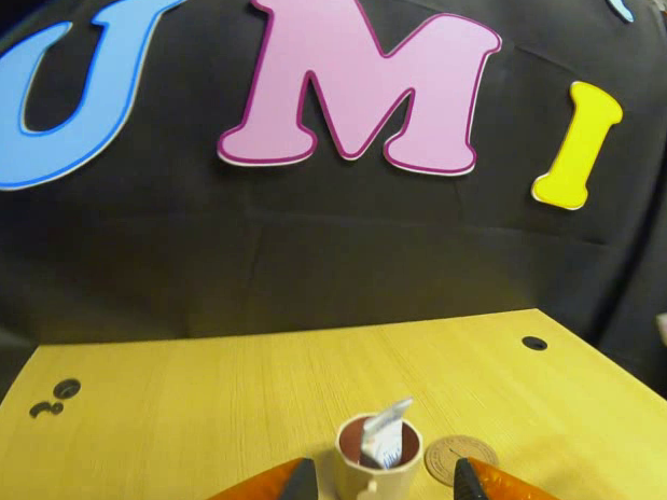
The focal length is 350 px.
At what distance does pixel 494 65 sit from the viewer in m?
0.407

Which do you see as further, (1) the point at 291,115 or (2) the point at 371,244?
(2) the point at 371,244

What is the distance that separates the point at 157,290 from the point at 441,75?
0.526 metres

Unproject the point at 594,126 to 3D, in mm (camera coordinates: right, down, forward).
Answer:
(454, -295, 470)

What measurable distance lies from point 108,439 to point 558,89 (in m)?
0.886

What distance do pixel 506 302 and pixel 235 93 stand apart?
64.8cm

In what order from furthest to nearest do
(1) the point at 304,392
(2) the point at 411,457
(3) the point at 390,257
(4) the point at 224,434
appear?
(3) the point at 390,257 → (1) the point at 304,392 → (4) the point at 224,434 → (2) the point at 411,457

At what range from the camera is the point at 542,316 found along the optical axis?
67.3 cm

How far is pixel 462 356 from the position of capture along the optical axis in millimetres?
519

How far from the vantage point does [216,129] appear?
0.384 meters

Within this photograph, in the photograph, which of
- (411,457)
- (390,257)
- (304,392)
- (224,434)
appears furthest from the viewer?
(390,257)

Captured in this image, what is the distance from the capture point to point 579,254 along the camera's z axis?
0.618 metres

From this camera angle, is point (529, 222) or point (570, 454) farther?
point (529, 222)

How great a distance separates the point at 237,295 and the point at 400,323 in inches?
11.90

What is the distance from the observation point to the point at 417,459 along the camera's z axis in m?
0.220

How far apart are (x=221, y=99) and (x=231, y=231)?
0.200 m

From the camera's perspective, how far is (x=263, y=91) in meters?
0.372

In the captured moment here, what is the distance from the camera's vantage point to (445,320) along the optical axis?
637 mm

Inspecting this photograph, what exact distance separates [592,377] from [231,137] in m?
0.704

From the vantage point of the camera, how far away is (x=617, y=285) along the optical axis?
26.67 inches

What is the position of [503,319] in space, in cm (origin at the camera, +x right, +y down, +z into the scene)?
(35.9, 15.8, 65.1)

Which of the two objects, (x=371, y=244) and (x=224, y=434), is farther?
(x=371, y=244)

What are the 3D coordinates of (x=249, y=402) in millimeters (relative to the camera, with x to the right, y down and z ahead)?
(-118, 219, 403)
